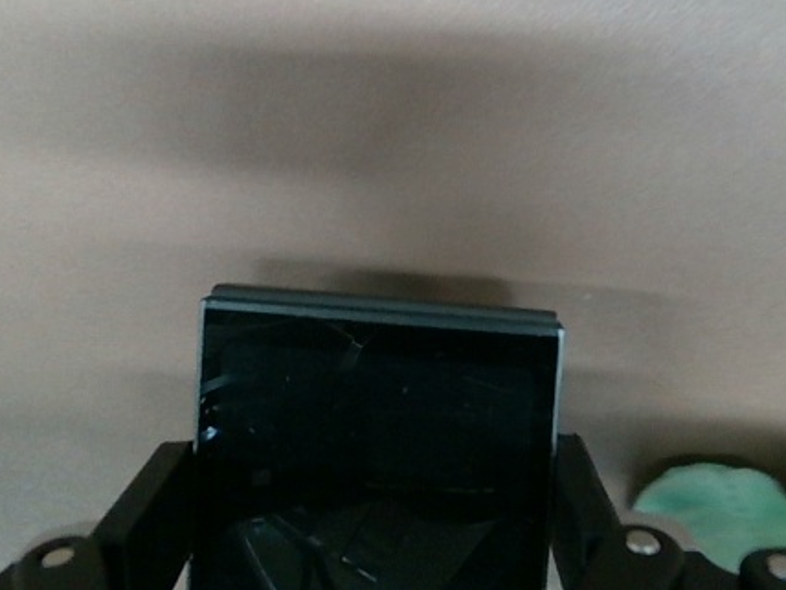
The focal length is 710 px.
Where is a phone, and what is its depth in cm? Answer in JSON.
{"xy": [379, 431], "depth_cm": 13.7}
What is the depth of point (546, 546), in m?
0.14
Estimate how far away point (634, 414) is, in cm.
17.2
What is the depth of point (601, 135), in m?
0.15
